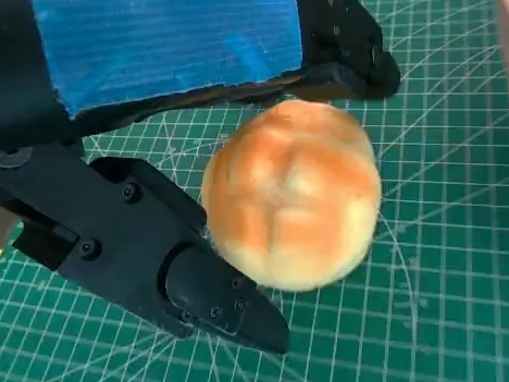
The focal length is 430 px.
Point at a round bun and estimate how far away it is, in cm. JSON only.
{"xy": [293, 193], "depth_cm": 15.0}
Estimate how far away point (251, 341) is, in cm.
10.5
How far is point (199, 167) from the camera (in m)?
0.221
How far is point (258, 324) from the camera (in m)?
0.107
